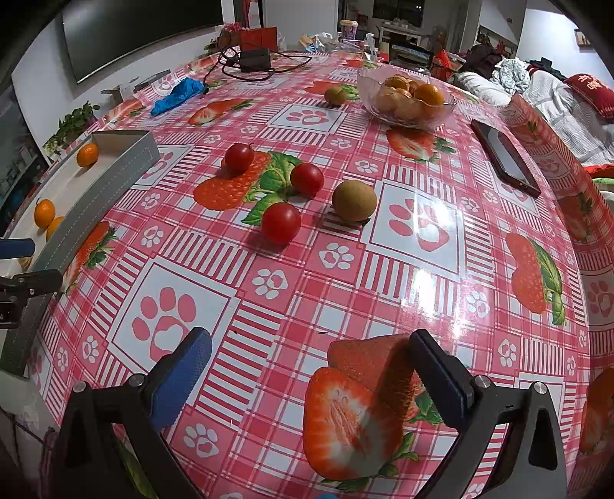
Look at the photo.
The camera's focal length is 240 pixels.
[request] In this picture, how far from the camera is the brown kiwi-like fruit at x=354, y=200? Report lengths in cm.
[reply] The depth is 13.1 centimetres.
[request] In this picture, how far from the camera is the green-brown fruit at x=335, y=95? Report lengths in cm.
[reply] The depth is 23.0 centimetres.
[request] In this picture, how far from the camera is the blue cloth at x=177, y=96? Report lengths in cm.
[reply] The depth is 28.2 centimetres.
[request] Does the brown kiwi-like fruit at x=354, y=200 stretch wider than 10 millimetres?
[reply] Yes.
